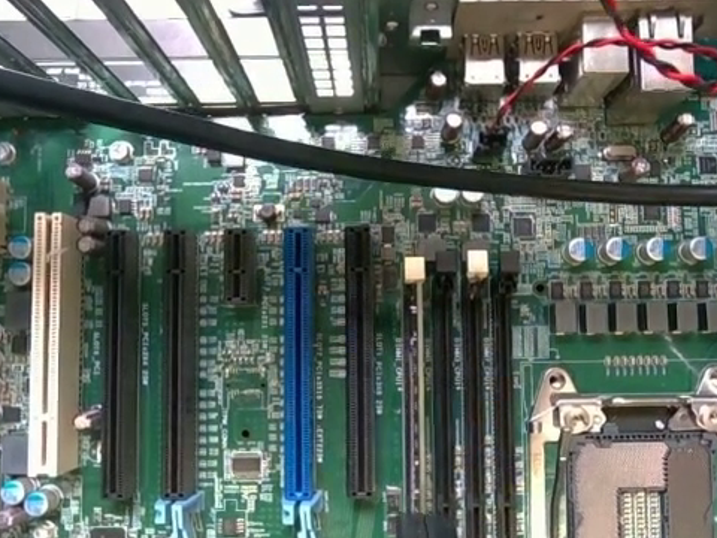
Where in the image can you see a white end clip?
(414, 268)

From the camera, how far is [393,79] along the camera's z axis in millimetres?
215

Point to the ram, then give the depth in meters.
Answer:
(414, 395), 0.198 meters

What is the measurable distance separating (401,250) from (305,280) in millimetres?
35

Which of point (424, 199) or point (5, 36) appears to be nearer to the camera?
point (5, 36)

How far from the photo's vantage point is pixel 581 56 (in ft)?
0.610

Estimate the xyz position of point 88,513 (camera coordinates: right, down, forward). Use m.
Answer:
(-0.092, 0.084, 0.198)

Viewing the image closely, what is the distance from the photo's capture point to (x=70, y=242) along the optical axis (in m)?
0.200

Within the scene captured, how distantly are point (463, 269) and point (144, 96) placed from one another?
12.3cm

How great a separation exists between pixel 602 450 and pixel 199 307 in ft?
0.483

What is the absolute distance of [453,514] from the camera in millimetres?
192

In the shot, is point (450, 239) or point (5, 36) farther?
point (450, 239)

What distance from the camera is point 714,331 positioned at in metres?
0.193

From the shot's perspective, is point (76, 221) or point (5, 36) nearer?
point (5, 36)

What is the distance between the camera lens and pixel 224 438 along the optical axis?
200mm

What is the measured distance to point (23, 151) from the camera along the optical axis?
215 mm

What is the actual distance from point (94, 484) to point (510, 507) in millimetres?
142

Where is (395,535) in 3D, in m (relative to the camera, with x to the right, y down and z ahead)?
(0.012, 0.090, 0.193)

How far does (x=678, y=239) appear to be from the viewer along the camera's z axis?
0.203 meters

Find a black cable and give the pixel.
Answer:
(350, 160)
